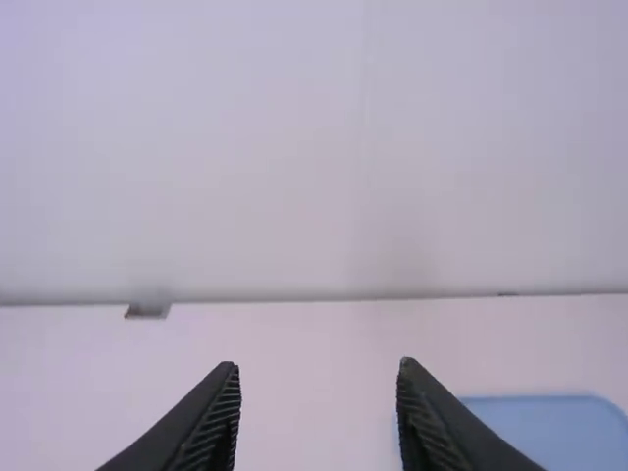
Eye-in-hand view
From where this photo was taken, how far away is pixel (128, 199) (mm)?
Approx. 523 millimeters
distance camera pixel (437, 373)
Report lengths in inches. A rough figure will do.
Approx. 20 inches
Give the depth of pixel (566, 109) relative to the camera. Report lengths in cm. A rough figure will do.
Approx. 48 centimeters
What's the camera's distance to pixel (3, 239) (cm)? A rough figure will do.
Approx. 55 centimeters
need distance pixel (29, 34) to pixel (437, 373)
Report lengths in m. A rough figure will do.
Approx. 0.62 meters
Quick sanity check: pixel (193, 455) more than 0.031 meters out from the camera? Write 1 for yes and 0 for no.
1
